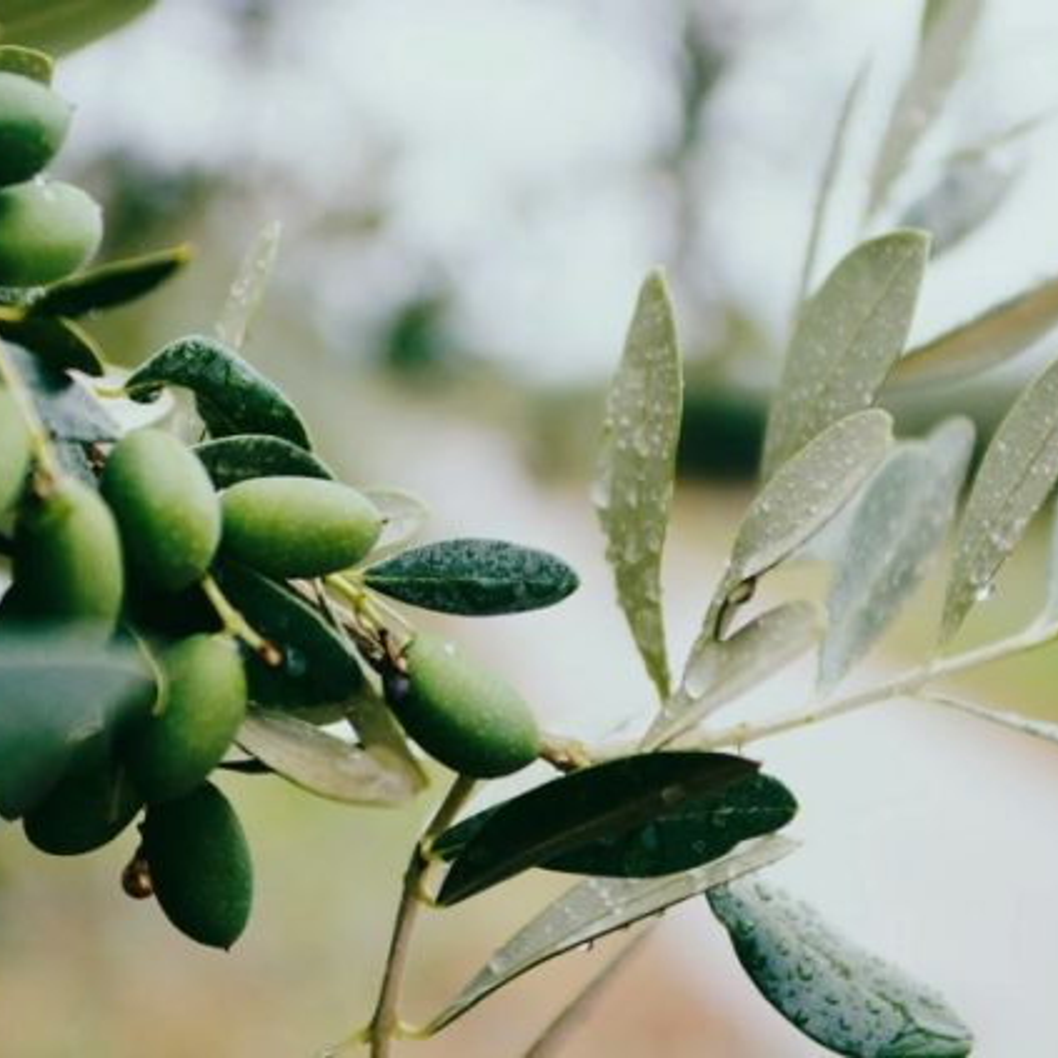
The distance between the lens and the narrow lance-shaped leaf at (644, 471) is 29.8 cm.
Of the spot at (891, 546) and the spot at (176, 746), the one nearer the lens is the spot at (176, 746).
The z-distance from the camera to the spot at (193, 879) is 27.0 cm.
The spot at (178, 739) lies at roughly 24.5 cm from the camera.
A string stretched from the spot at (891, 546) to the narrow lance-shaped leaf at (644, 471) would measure 5.0 cm.
